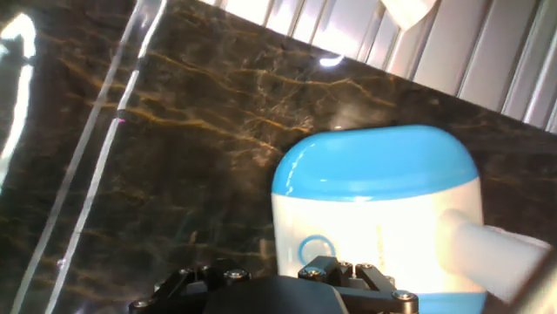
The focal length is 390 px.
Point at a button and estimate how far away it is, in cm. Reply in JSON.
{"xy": [316, 247], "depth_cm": 28.7}
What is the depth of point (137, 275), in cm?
31.0
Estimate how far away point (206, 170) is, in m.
0.311
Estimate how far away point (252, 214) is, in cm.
31.5
